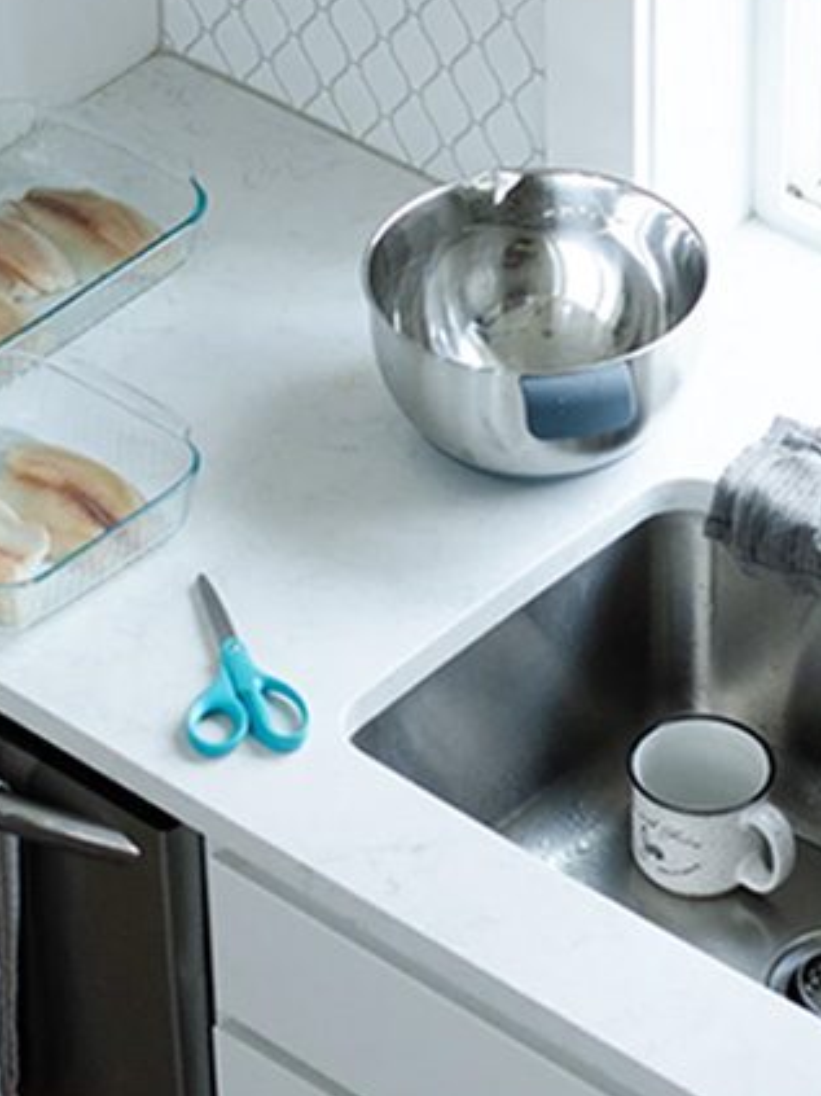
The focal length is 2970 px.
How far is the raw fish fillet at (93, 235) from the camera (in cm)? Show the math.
Opposite edges: (34, 188), (125, 262)
True size across the view ≈ 9.8 cm
Size in the image = √((125 − 34)² + (262 − 188)²) = 117 px
Distance = focal length × true size / size in the image = 2970 × 9.8 / 117 = 248.8 cm
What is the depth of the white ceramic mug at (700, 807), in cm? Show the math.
Opposite edges: (708, 714), (708, 900)
True size across the view ≈ 14.1 cm
Size in the image = 900 − 714 = 186 px
Distance = focal length × true size / size in the image = 2970 × 14.1 / 186 = 225.1 cm
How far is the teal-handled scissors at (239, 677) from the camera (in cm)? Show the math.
Opposite edges: (206, 574), (206, 758)
True size across the view ≈ 12.7 cm
Size in the image = 758 − 574 = 184 px
Distance = focal length × true size / size in the image = 2970 × 12.7 / 184 = 205.0 cm
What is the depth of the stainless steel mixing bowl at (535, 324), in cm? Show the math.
Opposite edges: (361, 280), (711, 280)
True size across the view ≈ 27.7 cm
Size in the image = 711 − 361 = 350 px
Distance = focal length × true size / size in the image = 2970 × 27.7 / 350 = 235.1 cm
